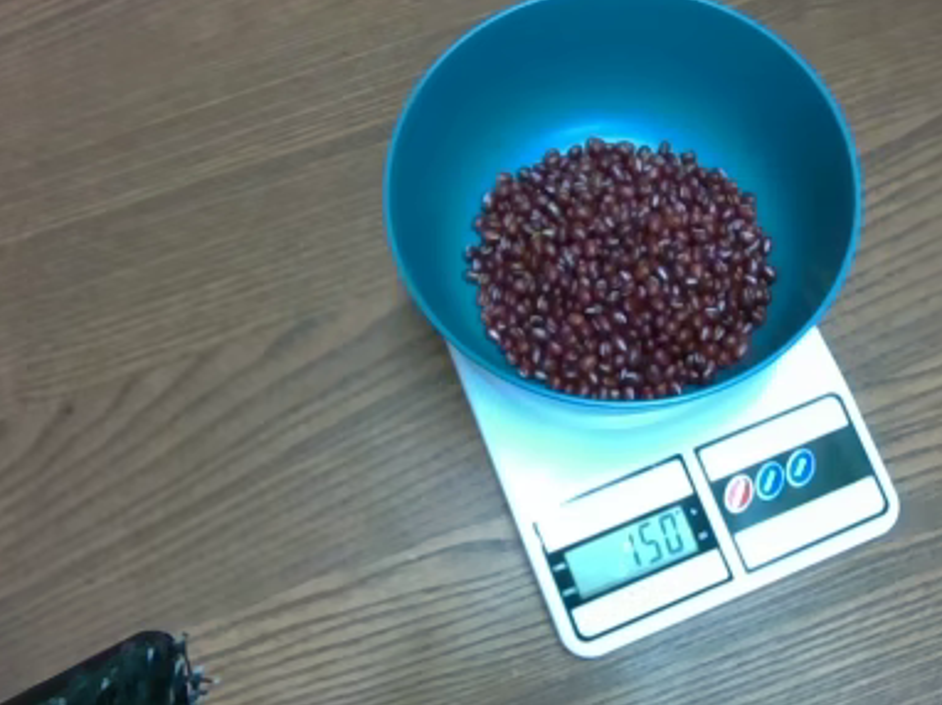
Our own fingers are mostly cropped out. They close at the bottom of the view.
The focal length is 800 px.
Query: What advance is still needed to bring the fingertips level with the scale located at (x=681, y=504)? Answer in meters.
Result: roughly 0.21 meters
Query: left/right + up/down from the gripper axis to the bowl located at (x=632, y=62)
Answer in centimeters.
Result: 2 centimeters right, then 5 centimeters up
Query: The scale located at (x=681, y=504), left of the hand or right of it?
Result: right
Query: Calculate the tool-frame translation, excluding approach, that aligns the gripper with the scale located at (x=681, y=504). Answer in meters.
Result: 0.04 meters right, then 0.11 meters down
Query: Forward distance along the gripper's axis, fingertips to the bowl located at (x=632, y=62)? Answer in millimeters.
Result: roughly 286 millimeters
